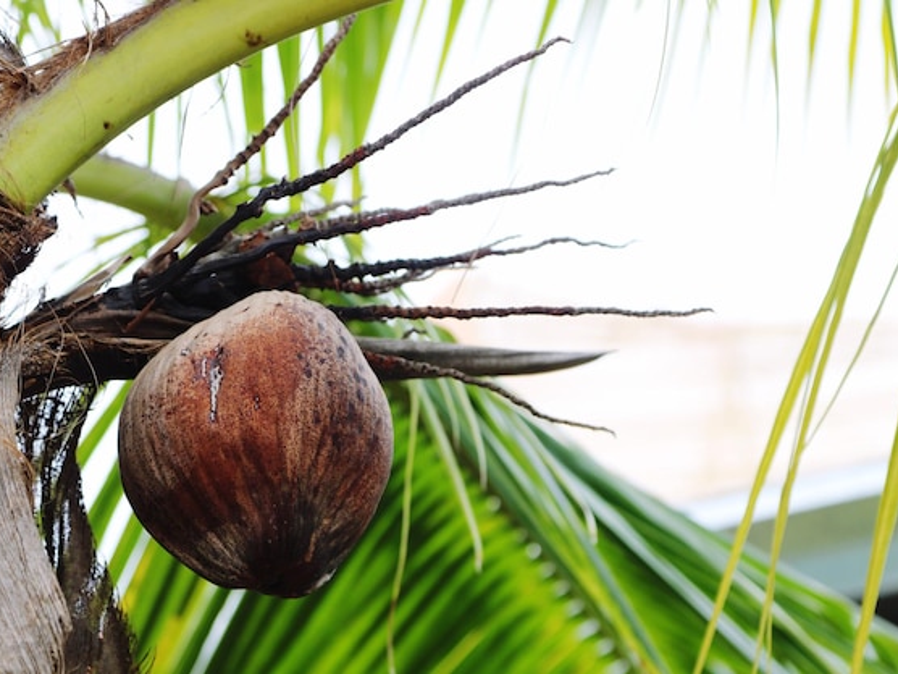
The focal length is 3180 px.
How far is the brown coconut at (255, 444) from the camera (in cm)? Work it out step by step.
Edge pixels: (268, 290), (268, 596)
True span ≈ 20.2 cm
Apparent span = 596 - 290 = 306 px
Distance from the camera = focal length · true span / apparent span = 3180 · 20.2 / 306 = 209.9 cm
